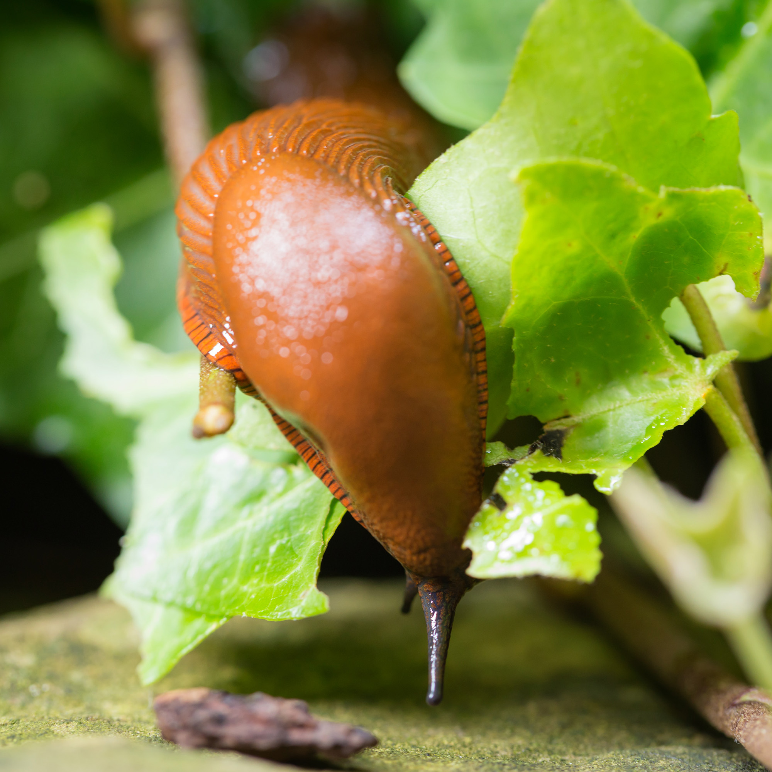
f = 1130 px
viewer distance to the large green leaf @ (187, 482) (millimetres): 126
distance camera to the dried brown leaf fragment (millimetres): 92
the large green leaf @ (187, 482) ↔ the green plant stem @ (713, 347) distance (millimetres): 58
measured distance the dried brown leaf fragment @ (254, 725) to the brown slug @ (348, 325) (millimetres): 33
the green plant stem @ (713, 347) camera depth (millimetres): 105
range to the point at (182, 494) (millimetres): 125
